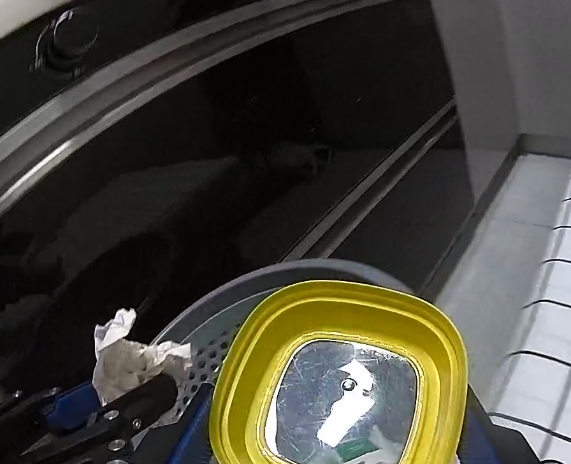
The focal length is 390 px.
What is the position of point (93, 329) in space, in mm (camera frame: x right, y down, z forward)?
(-185, 84, 333)

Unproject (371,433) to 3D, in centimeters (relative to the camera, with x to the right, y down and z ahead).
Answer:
(2.5, 6.0, 10.4)

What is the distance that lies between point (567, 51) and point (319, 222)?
1014mm

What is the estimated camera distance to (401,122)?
63.2 cm

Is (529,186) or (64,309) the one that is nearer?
(64,309)

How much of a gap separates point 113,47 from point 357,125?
1.179 ft

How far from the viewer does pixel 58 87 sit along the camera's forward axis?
0.279 m

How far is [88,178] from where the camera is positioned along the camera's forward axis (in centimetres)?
31.6

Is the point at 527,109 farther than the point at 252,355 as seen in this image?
Yes

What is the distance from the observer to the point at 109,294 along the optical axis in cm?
34.3

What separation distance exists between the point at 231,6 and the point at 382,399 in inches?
16.58

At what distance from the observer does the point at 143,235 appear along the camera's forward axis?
0.361m

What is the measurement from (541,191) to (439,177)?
0.509 meters

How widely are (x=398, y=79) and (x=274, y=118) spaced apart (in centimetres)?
28.6

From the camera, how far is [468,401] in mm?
93

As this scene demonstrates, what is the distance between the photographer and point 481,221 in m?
0.973

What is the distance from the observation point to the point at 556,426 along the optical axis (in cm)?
15.3

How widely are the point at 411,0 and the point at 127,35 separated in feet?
1.755

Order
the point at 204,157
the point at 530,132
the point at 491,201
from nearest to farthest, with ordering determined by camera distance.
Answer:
the point at 204,157, the point at 491,201, the point at 530,132

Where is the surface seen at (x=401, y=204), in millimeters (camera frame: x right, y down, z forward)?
(201, -52, 664)

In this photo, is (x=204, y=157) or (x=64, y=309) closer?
(x=64, y=309)

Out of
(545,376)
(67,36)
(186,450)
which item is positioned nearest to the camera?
(186,450)

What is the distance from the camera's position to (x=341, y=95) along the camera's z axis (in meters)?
0.523
